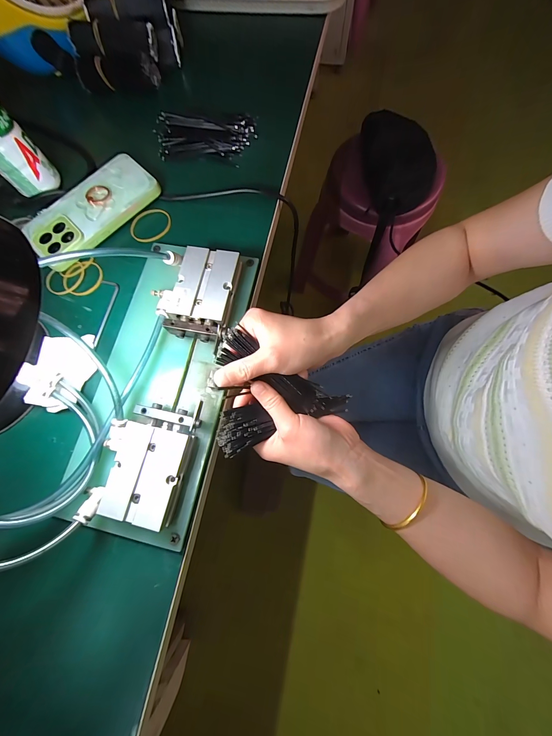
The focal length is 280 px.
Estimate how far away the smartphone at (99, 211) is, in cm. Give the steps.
Edges: (36, 253), (147, 171)
Actual span across the view ≈ 16.0 cm
Apparent span = √((147 − 36)² + (253 − 171)²) = 138 px
Distance from the camera = focal length × actual span / apparent span = 280 × 16.0 / 138 = 32.5 cm
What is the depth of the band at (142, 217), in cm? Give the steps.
Edges: (130, 225), (171, 225)
Actual span across the view ≈ 4.8 cm
Apparent span = 171 − 130 = 41 px
Distance from the camera = focal length × actual span / apparent span = 280 × 4.8 / 41 = 32.8 cm
